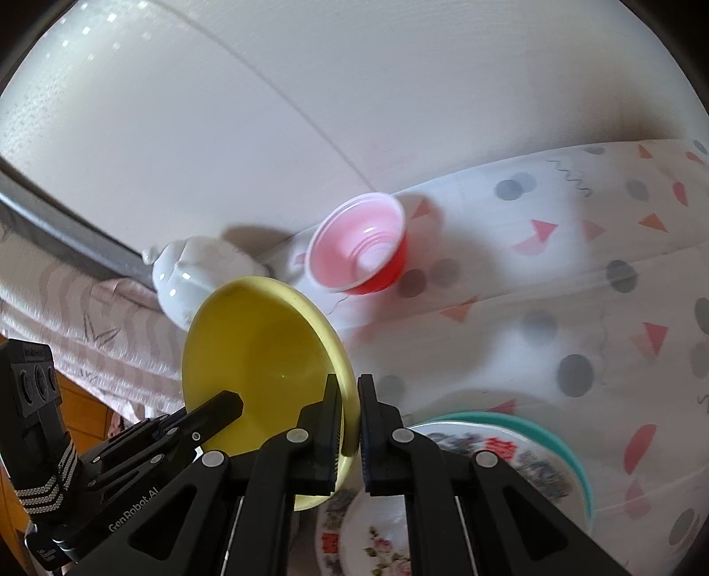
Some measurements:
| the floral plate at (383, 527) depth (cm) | 15.7 |
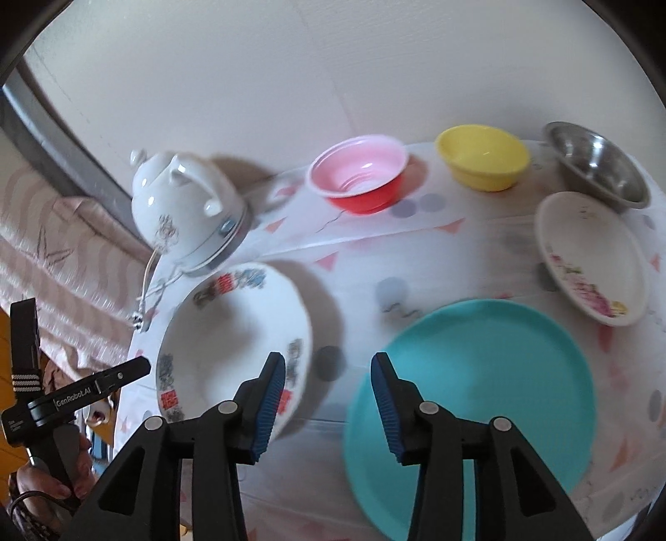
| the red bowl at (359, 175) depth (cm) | 31.7 |
